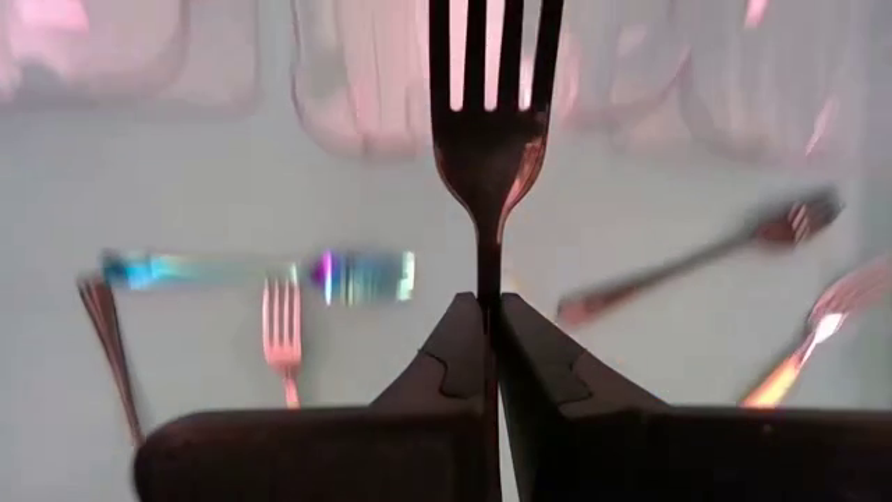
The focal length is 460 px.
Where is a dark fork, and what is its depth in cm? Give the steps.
Position in the image: (788, 225)
Edges: (558, 317), (841, 204)
Apparent size = √((841 − 558)² + (317 − 204)²) = 305 px
True size ≈ 20.6 cm
Depth = focal length × true size / apparent size = 460 × 20.6 / 305 = 31.1 cm
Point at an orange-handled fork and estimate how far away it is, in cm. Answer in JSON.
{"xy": [862, 286], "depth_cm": 31.4}
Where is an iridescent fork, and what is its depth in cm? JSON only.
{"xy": [280, 287], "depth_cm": 29.8}
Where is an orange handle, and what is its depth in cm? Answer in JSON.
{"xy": [772, 389], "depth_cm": 31.8}
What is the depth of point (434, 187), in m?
0.298
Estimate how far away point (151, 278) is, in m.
0.295
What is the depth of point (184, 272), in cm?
29.6
